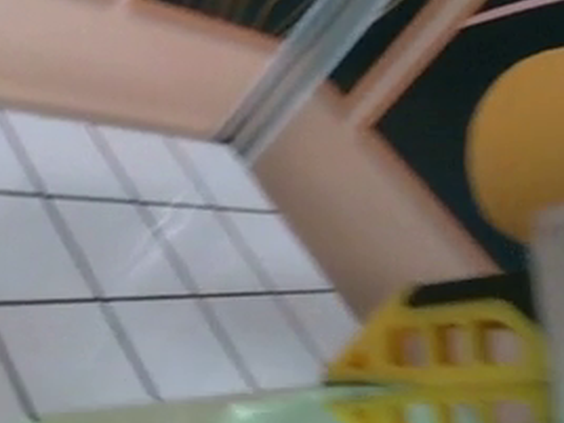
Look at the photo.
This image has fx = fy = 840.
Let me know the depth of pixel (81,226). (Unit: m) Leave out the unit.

0.610

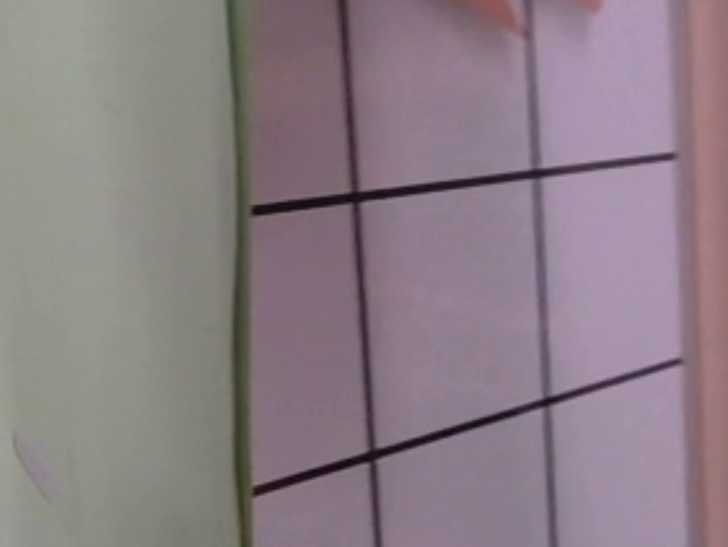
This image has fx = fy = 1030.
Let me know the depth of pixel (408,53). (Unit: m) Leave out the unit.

0.399

